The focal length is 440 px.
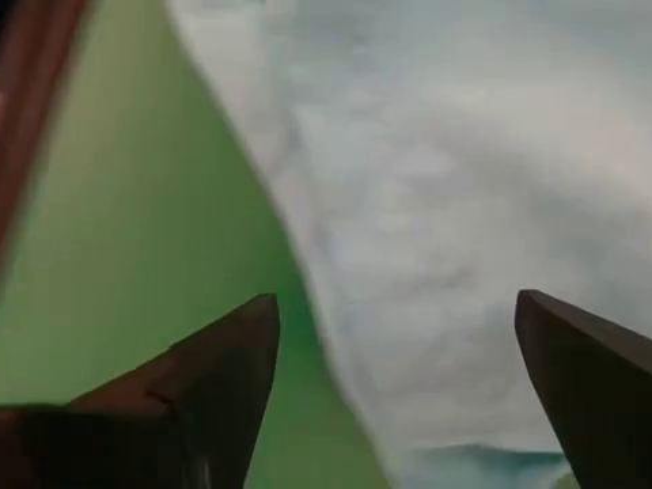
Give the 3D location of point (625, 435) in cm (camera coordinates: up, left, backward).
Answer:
(-3.1, -4.9, -6.8)

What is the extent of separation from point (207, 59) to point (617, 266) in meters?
0.145

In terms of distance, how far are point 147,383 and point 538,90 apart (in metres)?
0.130

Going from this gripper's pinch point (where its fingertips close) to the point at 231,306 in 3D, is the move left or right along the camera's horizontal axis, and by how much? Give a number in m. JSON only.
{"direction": "left", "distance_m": 0.048}

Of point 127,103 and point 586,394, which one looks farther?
point 127,103

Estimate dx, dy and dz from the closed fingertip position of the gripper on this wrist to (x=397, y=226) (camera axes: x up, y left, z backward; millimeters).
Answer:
(25, -5, -30)

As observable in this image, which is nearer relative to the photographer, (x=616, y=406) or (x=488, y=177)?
(x=616, y=406)

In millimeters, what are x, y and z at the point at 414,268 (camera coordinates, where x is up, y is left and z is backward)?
(-8, -28, -137)

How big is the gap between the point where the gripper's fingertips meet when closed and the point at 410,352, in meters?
0.036

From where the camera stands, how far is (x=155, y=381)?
0.065 m

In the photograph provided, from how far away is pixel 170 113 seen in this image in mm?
148

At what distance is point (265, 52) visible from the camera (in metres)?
0.142

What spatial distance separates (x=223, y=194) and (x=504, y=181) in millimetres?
90

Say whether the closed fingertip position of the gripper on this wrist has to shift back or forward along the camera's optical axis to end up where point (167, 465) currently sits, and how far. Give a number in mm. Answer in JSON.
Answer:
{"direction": "back", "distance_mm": 50}

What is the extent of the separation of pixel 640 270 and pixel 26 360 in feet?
0.675

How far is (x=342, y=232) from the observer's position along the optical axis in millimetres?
140

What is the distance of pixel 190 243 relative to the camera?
0.487ft

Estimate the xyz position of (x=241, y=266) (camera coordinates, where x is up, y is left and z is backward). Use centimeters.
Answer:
(-0.7, 2.8, -14.6)

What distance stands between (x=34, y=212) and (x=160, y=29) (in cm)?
7.6

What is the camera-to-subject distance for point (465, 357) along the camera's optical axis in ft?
0.445

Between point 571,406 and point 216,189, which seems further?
point 216,189

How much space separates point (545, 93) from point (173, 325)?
0.140 m

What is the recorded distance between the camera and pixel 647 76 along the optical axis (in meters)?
0.124

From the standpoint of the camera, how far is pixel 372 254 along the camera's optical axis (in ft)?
0.457

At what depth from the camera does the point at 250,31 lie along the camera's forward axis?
0.143 metres
